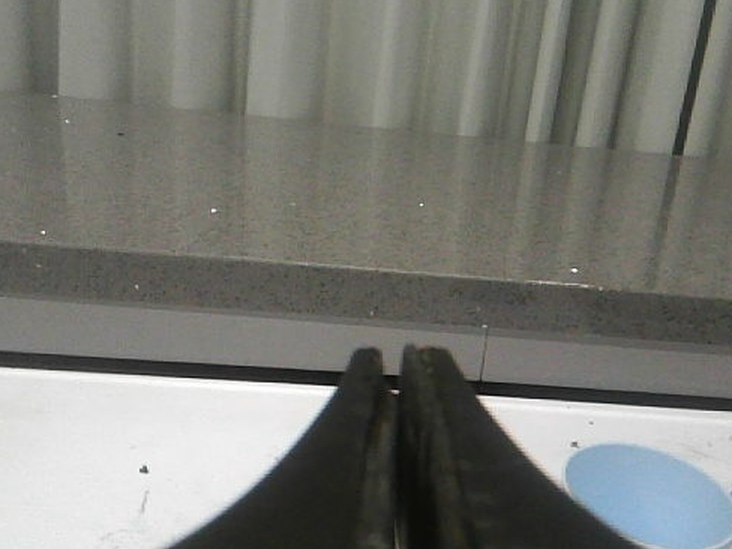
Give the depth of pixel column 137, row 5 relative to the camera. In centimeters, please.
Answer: 104.3cm.
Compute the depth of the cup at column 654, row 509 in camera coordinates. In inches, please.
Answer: Roughly 14.4in from the viewpoint.
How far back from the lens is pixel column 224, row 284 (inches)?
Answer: It's roughly 21.0in from the lens.
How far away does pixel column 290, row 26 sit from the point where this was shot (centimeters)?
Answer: Roughly 102.8cm from the viewpoint.
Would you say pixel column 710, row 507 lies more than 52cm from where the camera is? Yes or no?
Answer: no
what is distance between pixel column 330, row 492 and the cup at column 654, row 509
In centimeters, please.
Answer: Looks like 33.6cm.
